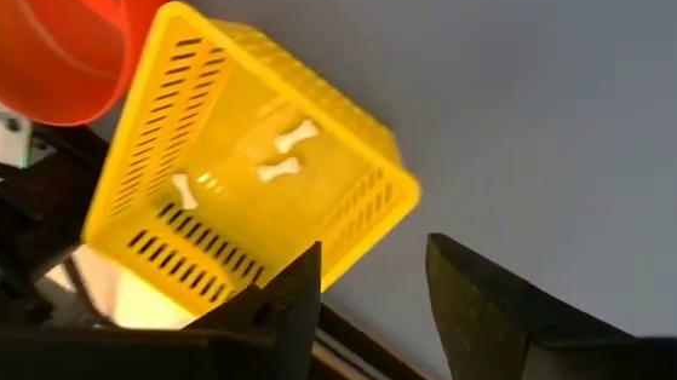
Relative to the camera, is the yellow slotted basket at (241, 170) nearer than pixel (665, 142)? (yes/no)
no
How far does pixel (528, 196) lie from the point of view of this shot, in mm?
194 mm
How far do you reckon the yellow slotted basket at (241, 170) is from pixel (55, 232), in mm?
105 mm
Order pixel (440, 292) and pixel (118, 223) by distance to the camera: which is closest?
pixel (440, 292)
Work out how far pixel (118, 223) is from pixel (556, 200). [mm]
232 mm
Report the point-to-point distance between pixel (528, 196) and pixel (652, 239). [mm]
60 mm
